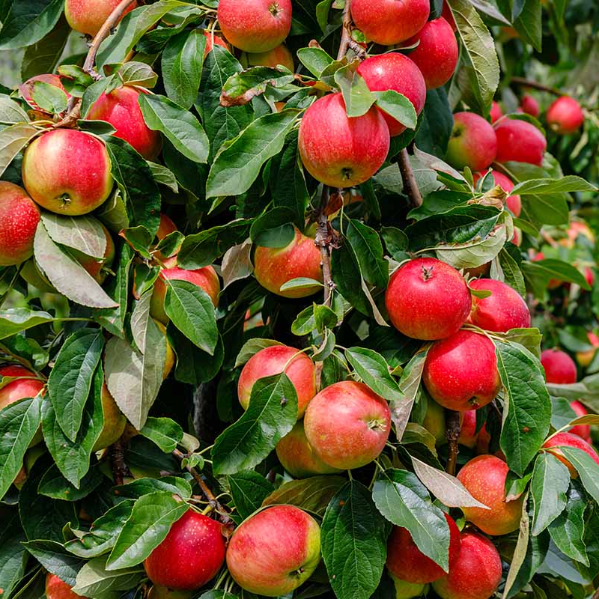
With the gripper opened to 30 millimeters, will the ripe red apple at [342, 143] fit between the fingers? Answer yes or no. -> No.
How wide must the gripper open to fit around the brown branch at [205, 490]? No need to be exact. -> Approximately 6 millimeters.
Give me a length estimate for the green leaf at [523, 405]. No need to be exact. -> Approximately 103 millimeters.
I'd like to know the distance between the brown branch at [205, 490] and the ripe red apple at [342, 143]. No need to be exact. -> Approximately 301 millimeters.
